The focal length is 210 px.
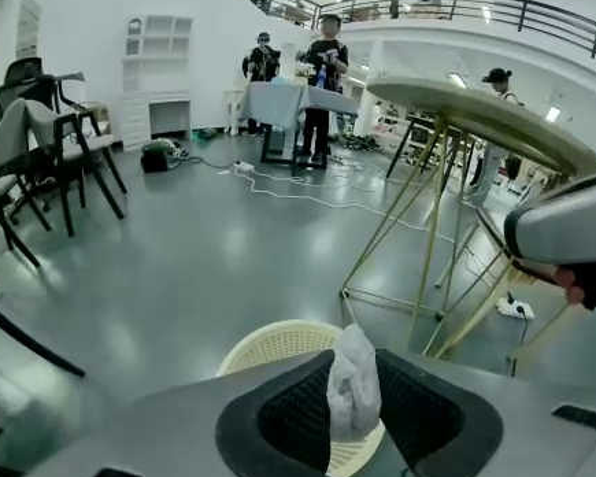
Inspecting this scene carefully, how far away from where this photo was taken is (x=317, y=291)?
0.853 m

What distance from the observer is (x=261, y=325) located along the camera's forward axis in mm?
713

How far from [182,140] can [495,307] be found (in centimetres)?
428.1

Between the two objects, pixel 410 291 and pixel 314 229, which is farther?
pixel 314 229

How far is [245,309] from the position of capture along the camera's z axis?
0.769m

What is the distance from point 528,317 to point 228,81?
511.5 cm

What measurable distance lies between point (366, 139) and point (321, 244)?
4178mm

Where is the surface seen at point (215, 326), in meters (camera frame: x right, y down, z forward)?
(-0.295, 0.300, 0.699)

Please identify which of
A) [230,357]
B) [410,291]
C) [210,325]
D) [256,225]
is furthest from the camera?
[256,225]

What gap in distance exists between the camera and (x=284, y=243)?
111.1cm

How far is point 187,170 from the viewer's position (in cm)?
196.3

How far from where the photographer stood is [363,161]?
117.94 inches

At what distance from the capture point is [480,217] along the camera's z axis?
57.7cm

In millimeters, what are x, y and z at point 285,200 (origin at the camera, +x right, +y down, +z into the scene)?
(-94, -275, 1538)

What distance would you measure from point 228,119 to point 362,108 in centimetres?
303.5

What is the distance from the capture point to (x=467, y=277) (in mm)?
928

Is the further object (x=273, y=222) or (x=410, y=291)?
(x=273, y=222)

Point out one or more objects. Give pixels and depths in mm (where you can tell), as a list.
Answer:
- trash can (273, 347): 410 mm
- crumpled white tissue (355, 380)
